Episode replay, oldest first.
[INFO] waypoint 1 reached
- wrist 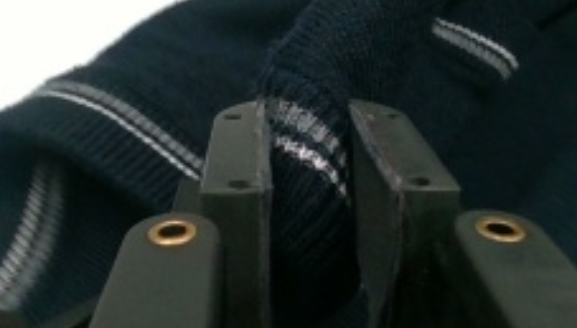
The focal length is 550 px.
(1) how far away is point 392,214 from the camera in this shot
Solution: Approx. 0.082m
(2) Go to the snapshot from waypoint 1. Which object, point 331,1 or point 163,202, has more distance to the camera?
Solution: Point 331,1
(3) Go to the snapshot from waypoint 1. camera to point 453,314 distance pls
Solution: Approx. 0.075m
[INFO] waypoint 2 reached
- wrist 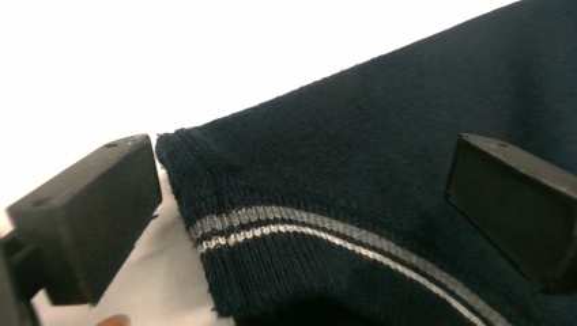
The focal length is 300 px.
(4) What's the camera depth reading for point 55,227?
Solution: Approx. 0.056m
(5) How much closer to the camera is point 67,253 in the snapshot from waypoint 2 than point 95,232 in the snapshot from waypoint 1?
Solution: 0.071m
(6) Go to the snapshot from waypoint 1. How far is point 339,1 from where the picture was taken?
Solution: Approx. 0.136m
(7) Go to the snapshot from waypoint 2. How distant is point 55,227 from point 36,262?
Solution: Approx. 0.008m
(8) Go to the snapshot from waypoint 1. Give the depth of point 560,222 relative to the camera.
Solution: Approx. 0.163m
